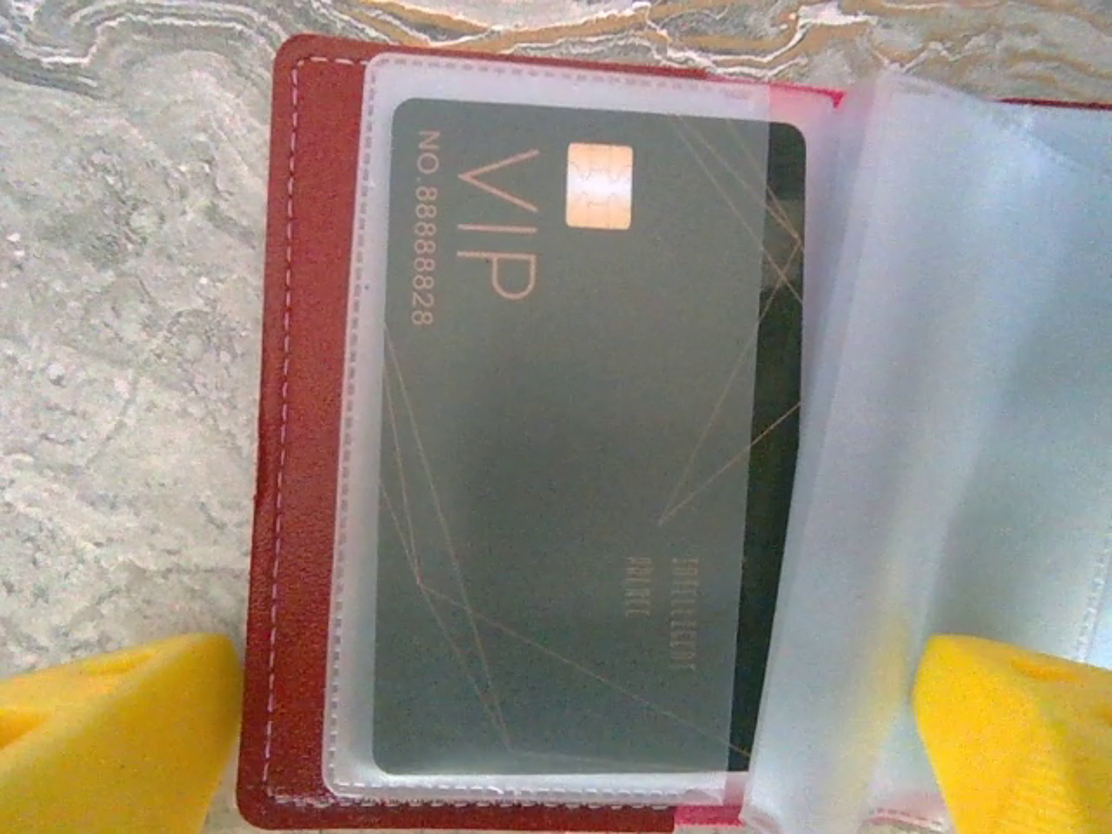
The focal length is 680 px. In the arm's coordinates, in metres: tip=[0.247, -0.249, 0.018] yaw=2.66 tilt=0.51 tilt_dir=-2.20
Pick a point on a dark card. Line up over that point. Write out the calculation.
Dark card: pixel (596, 268)
Spot straight below the gripper: (574, 674)
Gap right in the picture: about 0.003 m
Gap up in the picture: about 0.053 m
Picture right, in the arm's axes = (cos(yaw), sin(yaw)) = (cos(2.66), sin(2.66)) = (-0.886, 0.463)
Picture up, in the arm's axes = (-sin(yaw), cos(yaw)) = (-0.463, -0.886)
Move = gap right * picture right + gap up * picture up = 0.003 * (-0.886, 0.463) + 0.053 * (-0.463, -0.886) = (-0.027, -0.046) m
Goal = tip + move = (0.247, -0.249) + (-0.027, -0.046) = (0.220, -0.295) m
Distance to move = sqrt((-0.027)^2 + (-0.046)^2) = 0.053 m
Lined up before the move (within 0.02 m)? 0.053 >= 0.02, so no
